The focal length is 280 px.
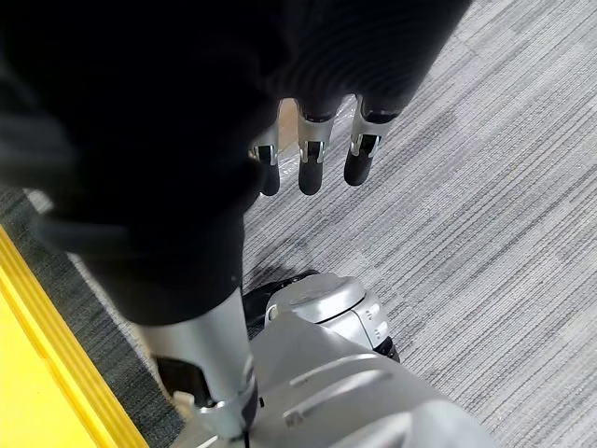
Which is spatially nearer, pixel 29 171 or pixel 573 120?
pixel 29 171

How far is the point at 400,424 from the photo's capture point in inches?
4.35

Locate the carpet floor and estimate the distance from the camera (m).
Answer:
(485, 187), 0.541 m

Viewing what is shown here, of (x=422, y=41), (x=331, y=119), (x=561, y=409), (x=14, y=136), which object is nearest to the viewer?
(x=14, y=136)

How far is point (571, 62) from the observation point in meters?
0.569

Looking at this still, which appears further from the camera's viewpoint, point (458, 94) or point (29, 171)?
point (458, 94)

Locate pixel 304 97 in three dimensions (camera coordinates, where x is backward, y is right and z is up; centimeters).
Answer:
(-6.7, 0.3, 3.2)

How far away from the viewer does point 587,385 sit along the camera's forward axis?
48.0 cm

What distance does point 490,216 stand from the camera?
532 millimetres

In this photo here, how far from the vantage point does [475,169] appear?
0.547 metres

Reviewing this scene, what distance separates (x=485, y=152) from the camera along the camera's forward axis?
55.1 cm

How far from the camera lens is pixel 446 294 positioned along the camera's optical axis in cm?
51.5

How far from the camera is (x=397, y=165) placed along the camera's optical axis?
558mm

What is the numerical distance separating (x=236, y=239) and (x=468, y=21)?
802 millimetres

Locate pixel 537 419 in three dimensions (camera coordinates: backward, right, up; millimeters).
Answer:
(-477, 425, -322)

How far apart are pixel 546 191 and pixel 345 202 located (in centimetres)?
37.8

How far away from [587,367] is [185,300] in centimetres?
72.7

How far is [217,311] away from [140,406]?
57.4 cm
